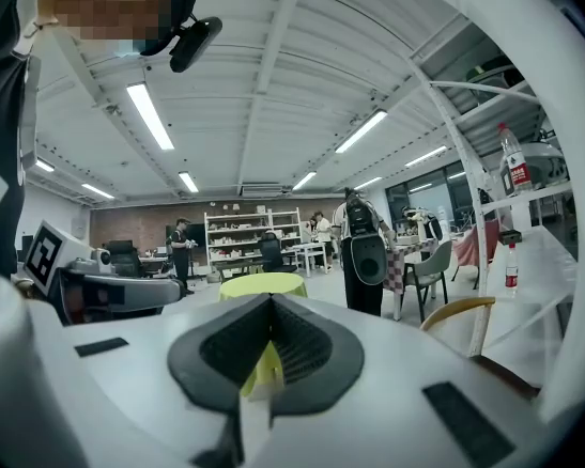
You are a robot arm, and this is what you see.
> Range to the spot at pixel (233, 183)? [m] Answer in JSON.
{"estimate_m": 4.64}
> For the spot at pixel (354, 144) and the spot at pixel (142, 102), whose distance to the camera is larger? Answer in JSON.
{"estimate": "spot at pixel (354, 144)"}
> What is the true 3D distance from the spot at pixel (183, 193) to the spot at pixel (212, 143)? [m] Answer in JSON.
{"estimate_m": 2.98}
> From where this photo was taken, how far away is the spot at pixel (212, 143)? [m] Answer in JSON.
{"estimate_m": 2.56}
